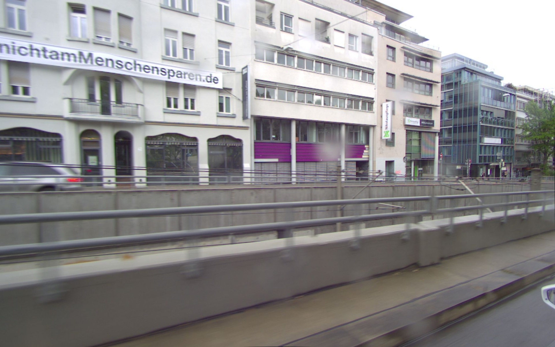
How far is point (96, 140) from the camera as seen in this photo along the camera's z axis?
18.2 m

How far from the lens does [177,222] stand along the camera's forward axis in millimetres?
10320

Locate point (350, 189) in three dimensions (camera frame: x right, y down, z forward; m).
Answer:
(3.63, 0.69, 14.65)

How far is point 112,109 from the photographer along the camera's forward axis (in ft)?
60.6

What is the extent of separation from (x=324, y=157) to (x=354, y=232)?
1524cm

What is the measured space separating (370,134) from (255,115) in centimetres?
1409

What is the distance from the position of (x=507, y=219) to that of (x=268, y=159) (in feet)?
69.1

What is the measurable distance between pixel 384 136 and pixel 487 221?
29752 mm

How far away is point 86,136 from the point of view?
719 inches

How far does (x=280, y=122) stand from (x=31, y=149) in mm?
18235

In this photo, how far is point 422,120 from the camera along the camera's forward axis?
3749 centimetres

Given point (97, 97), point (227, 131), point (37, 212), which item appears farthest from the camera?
point (227, 131)

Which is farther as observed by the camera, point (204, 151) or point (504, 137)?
point (504, 137)

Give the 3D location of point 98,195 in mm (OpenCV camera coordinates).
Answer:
(-5748, 612, 9015)

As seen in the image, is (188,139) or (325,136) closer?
(188,139)

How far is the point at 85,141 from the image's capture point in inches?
707

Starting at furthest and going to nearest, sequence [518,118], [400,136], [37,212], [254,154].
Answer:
[518,118], [400,136], [254,154], [37,212]

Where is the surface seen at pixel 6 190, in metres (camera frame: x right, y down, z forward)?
(-9.22, 0.47, 9.60)

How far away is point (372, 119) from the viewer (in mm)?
32054

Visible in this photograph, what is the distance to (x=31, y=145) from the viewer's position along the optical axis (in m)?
16.5

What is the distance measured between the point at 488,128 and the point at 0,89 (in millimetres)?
61279

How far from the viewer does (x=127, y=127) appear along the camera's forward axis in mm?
19035

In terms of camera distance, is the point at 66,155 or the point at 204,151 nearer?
the point at 66,155
